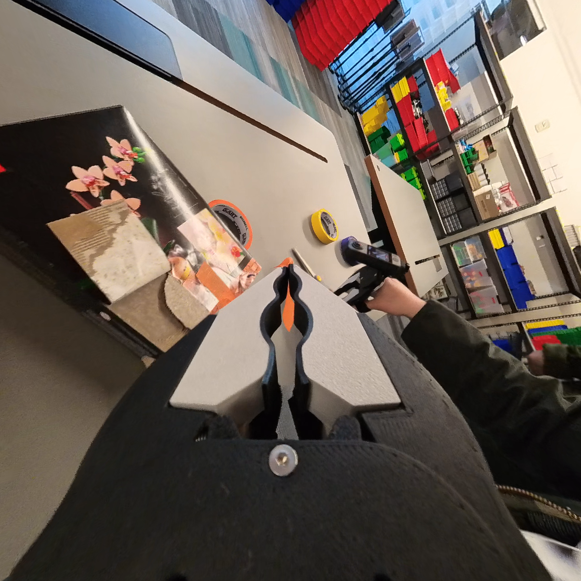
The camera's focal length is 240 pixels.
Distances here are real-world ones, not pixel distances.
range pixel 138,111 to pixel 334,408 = 501 millimetres.
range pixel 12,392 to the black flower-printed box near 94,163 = 224 millimetres.
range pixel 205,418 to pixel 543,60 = 5597 millimetres.
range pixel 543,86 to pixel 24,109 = 5414 millimetres.
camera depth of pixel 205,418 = 62 millimetres.
